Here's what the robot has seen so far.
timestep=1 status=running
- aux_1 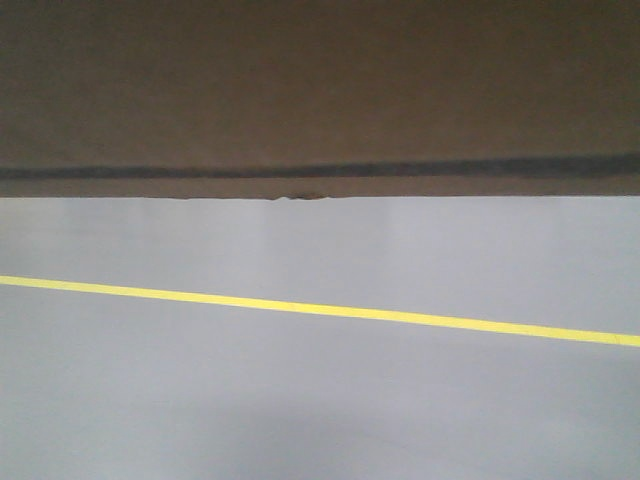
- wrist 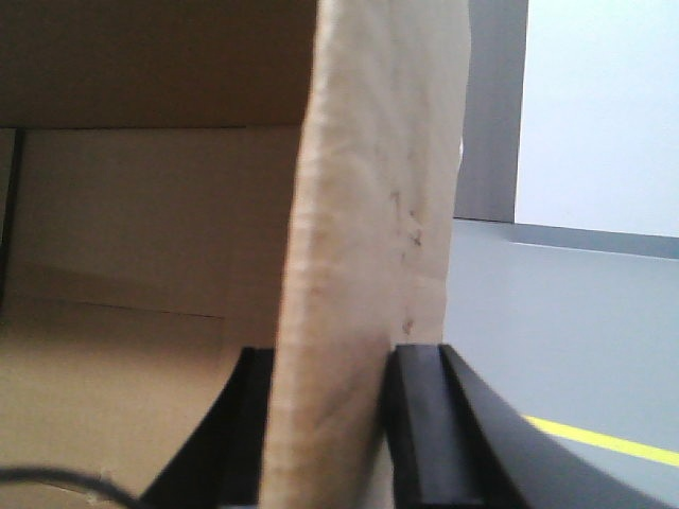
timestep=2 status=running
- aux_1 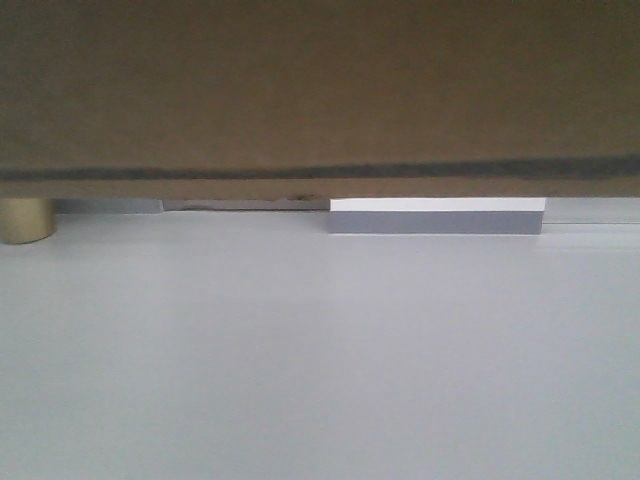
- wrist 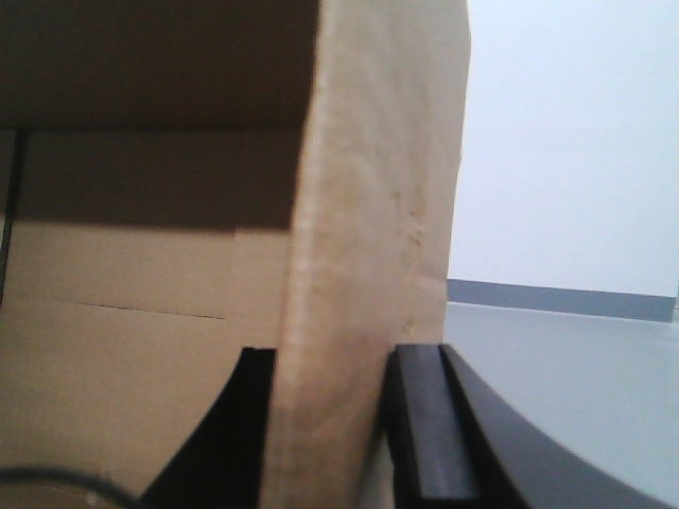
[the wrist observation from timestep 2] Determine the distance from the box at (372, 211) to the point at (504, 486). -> 53 mm
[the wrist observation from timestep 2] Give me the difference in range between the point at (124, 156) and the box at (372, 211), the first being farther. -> 289 mm
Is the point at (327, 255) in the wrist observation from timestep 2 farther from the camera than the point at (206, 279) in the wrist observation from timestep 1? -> nope
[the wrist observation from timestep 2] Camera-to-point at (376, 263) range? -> 105 mm
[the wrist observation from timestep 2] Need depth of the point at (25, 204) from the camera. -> 422 mm
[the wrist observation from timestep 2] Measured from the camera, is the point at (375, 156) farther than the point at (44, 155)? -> nope
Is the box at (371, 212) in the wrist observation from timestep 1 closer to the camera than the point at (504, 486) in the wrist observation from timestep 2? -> nope
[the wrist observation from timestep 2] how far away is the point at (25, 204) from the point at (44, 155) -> 42 mm
